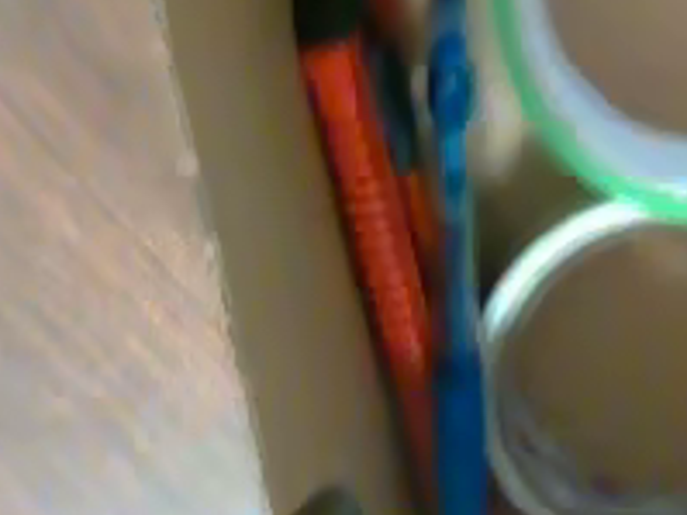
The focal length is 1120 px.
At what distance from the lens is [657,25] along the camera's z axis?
242mm

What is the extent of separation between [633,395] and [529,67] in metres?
0.094

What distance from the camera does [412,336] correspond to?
0.811 feet

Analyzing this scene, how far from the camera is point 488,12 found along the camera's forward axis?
9.80 inches

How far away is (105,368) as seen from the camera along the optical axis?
0.297m

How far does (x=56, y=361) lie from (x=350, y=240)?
9.5 cm

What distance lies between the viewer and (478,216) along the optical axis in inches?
10.41

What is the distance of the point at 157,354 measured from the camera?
29.3cm

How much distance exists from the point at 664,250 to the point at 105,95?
0.136m

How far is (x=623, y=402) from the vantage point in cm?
27.1

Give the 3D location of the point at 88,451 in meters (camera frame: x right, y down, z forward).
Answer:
(-0.061, 0.047, 0.306)

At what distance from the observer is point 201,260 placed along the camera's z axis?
0.930 ft

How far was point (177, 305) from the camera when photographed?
28.8 centimetres

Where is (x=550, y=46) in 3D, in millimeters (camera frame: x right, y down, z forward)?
(45, -46, 238)

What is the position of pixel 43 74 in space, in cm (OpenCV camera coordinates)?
(-6.8, -4.3, 27.6)
